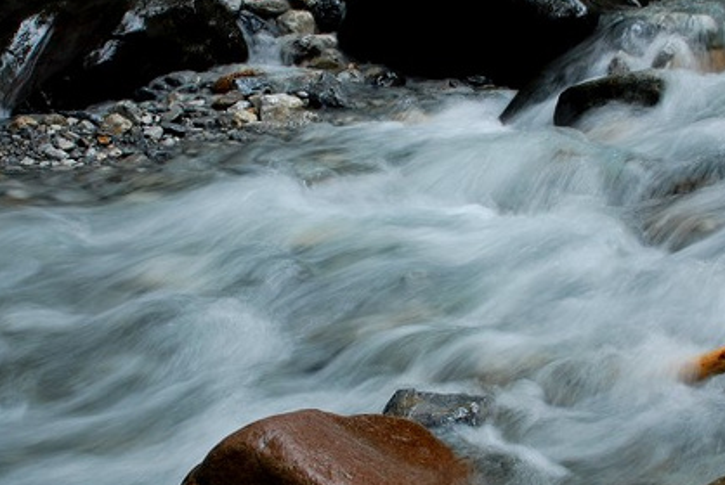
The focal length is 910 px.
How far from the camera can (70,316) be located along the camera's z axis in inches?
211

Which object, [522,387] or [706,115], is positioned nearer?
[522,387]

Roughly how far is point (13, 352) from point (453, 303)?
2372 mm

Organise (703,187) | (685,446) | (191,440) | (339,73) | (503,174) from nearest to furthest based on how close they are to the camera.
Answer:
(685,446), (191,440), (703,187), (503,174), (339,73)

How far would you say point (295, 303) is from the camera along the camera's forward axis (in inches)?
205

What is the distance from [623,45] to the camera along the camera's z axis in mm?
9298

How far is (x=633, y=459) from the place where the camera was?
10.9 ft

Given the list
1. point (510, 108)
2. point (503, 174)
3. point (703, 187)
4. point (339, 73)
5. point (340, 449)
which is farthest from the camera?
point (339, 73)

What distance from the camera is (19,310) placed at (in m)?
5.44

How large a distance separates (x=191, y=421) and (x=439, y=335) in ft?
4.25

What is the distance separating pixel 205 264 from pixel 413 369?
213 cm

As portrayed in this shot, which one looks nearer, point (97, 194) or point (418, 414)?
point (418, 414)

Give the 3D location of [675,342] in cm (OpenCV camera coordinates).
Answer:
(147, 47, 419)

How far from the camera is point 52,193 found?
7449 mm

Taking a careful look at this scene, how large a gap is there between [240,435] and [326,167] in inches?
200

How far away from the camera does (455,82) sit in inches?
399

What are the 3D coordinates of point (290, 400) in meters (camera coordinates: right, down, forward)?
(-0.33, 0.73, 4.15)

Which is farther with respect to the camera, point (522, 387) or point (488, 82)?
point (488, 82)

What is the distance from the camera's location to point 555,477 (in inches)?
130

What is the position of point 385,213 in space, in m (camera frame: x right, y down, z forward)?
(0.18, -0.21, 6.75)

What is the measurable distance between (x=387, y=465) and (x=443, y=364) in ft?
5.00

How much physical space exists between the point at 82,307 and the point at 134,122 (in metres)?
3.87

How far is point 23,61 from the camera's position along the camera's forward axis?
10.2 metres
